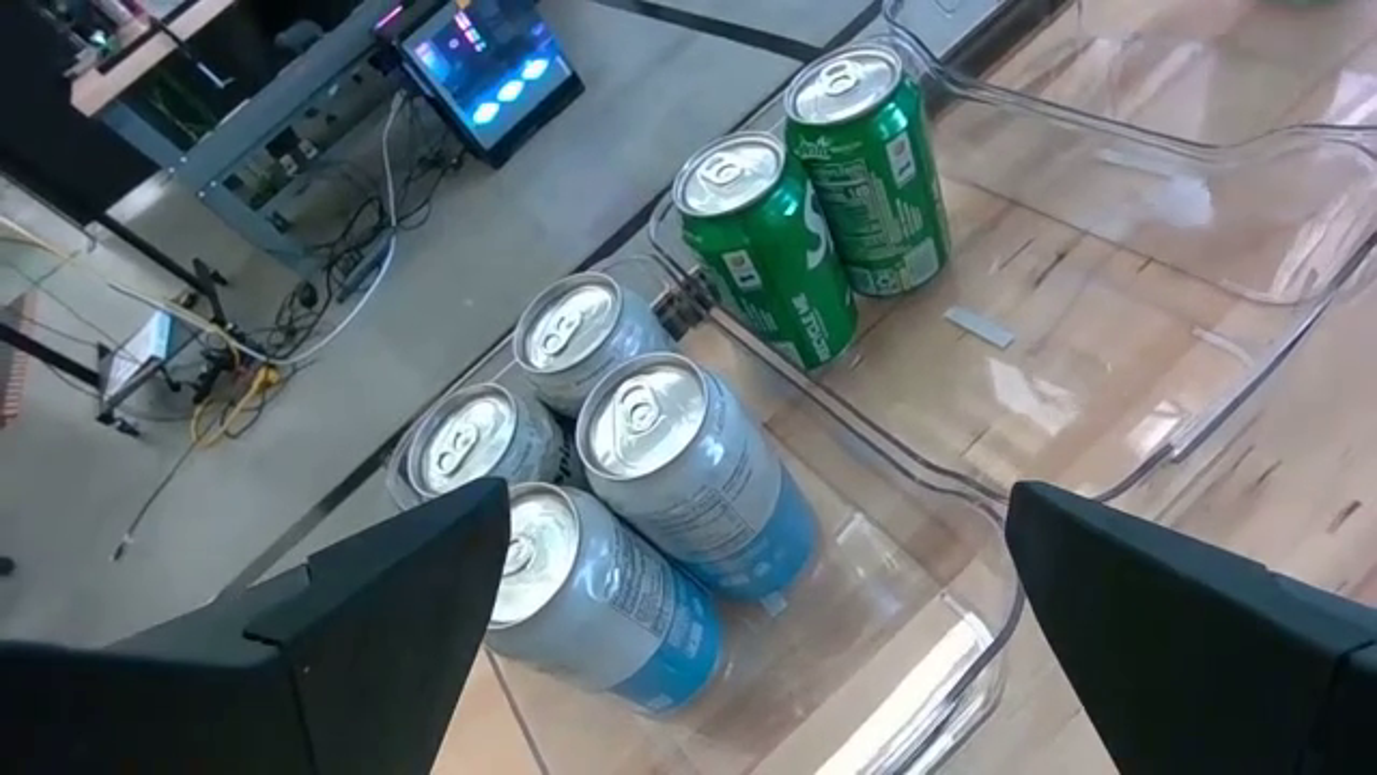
Question: Compared with the silver-topped can seen at (605,616), does the green can seen at (758,237) have more room between it and the photo's top edge?
Answer: no

Question: Ranked by vertical place in the image, with rank 1 nearest the top edge, which of the silver-topped can seen at (605,616) or the green can seen at (758,237) has the lower-numbered rank?
Answer: the green can

